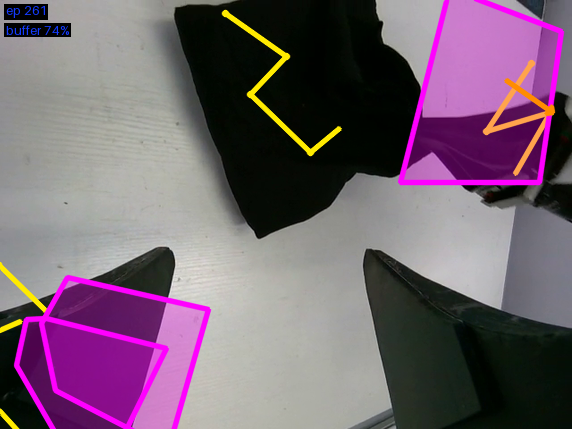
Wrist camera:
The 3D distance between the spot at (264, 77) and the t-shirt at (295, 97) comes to 1.4 inches.
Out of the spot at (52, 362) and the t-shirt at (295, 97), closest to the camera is the spot at (52, 362).
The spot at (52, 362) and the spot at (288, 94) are 11.7 inches apart.
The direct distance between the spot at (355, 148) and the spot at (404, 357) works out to 11.1 inches.
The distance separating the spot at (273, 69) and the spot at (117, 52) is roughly 5.0 inches.
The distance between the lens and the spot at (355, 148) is 14.1 inches.
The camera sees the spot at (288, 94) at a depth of 12.9 inches.
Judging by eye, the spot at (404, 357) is 4.0 inches from the camera.
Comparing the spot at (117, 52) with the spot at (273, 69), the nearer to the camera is the spot at (117, 52).
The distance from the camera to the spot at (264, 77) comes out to 12.3 inches.
